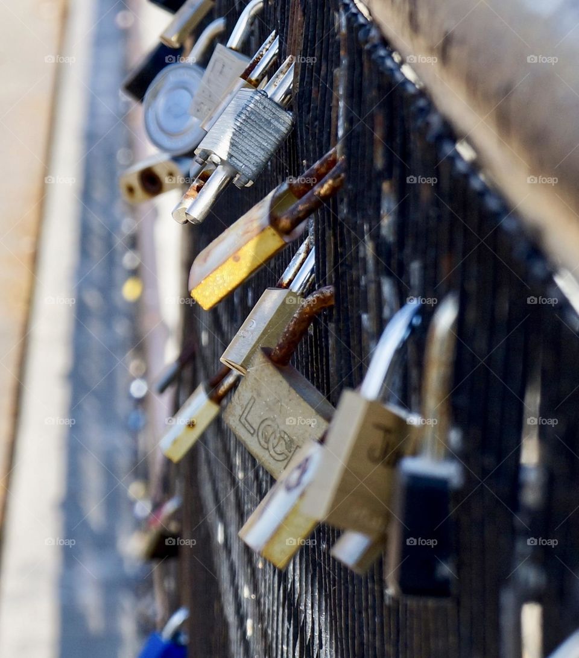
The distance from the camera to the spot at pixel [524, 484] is 25.8 centimeters.
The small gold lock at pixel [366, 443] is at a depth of 26.8 centimeters.
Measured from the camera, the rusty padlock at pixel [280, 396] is 35.2 centimeters away.
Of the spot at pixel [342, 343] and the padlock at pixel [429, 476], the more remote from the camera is the spot at pixel [342, 343].
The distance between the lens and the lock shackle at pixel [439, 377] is 27.3 centimeters.
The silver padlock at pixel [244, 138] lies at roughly 39.9 centimeters from the camera.
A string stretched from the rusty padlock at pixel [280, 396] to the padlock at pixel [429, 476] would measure 8.9 centimeters.
